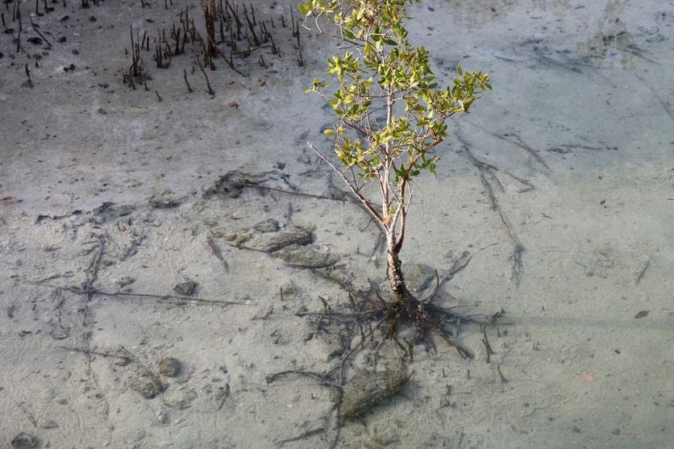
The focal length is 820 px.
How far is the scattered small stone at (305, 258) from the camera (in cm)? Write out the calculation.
Opposite edges: (272, 254), (339, 260)
True size: about 28.2 cm
Apparent size = sqrt((339 - 272)^2 + (260 - 254)^2) = 67 px
Distance = focal length * true size / apparent size = 820 * 28.2 / 67 = 345.1 cm
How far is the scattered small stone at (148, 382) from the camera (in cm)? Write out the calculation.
Opposite edges: (134, 374), (160, 394)
True size: about 11.5 cm
Apparent size = sqrt((160 - 134)^2 + (394 - 374)^2) = 33 px
Distance = focal length * true size / apparent size = 820 * 11.5 / 33 = 285.8 cm
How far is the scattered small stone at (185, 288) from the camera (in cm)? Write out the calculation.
Opposite edges: (173, 288), (197, 289)
True size: about 9.6 cm
Apparent size = sqrt((197 - 173)^2 + (289 - 288)^2) = 24 px
Distance = focal length * true size / apparent size = 820 * 9.6 / 24 = 328.0 cm
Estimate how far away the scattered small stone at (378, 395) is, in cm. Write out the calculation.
Opposite edges: (339, 415), (408, 376)
True size: about 28.1 cm
Apparent size = sqrt((408 - 339)^2 + (415 - 376)^2) = 79 px
Distance = focal length * true size / apparent size = 820 * 28.1 / 79 = 291.7 cm
